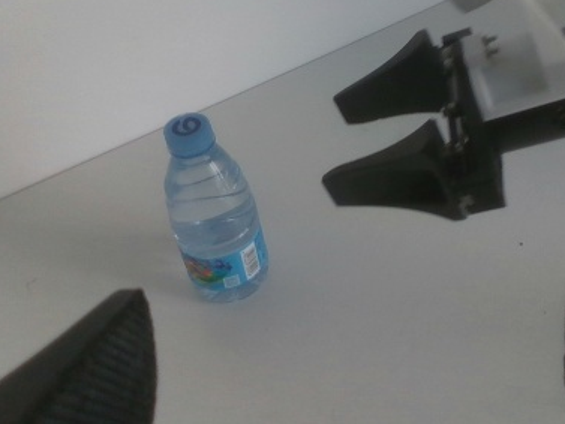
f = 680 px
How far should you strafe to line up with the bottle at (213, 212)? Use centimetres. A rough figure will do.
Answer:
About 10 cm to the left, I think.
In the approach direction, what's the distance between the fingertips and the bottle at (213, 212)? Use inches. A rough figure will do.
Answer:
13 in.
